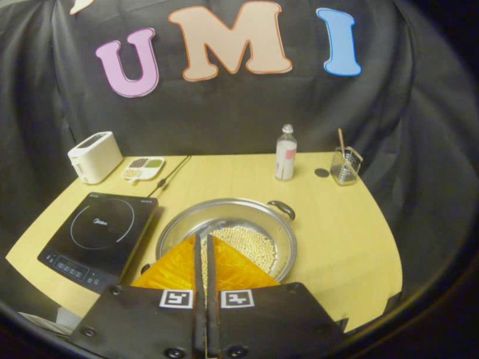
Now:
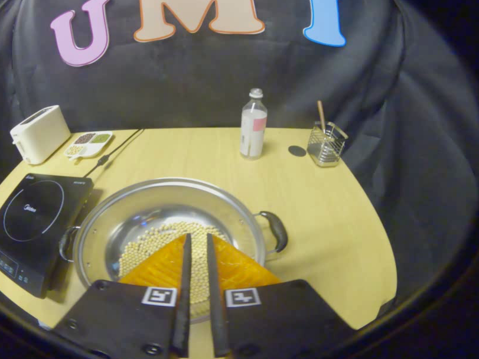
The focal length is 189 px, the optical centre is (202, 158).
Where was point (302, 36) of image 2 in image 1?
[323, 70]
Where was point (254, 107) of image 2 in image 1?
[286, 139]
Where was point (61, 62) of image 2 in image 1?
[112, 92]
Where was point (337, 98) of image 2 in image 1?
[356, 123]
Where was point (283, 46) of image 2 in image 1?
[308, 81]
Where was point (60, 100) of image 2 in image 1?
[111, 127]
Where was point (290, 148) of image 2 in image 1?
[316, 171]
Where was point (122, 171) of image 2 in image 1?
[178, 192]
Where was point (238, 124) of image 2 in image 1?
[273, 152]
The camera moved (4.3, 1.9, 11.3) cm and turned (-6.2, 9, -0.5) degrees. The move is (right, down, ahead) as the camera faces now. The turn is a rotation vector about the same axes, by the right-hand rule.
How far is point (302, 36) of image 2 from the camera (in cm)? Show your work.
Same point in image 1: (323, 70)
Lens distortion: too large to triangulate
Depth by eye: about 37.9 cm
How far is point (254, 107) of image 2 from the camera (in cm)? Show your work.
Same point in image 1: (286, 139)
Lens distortion: too large to triangulate
Depth by eye: about 41.0 cm
